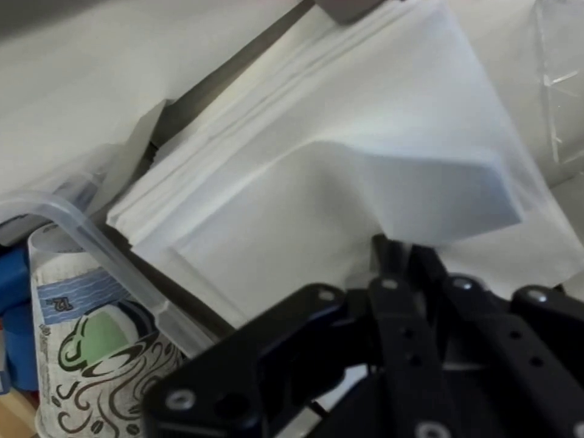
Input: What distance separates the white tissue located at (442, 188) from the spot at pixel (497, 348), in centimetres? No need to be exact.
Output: From the white tissue located at (442, 188) to the spot at pixel (497, 348) it is 7 cm.
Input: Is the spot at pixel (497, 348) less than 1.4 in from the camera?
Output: No.
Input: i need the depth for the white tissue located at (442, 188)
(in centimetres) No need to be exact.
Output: The white tissue located at (442, 188) appears at a camera distance of 15 cm.
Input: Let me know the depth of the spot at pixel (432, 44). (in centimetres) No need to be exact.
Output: From the viewpoint of this photo, the spot at pixel (432, 44) is 13 cm away.
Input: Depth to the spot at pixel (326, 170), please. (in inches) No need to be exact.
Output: Seen from the camera, the spot at pixel (326, 170) lies at a depth of 6 in.
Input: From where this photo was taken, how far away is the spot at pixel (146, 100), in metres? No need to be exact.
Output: Seen from the camera, the spot at pixel (146, 100) lies at a depth of 0.25 m.
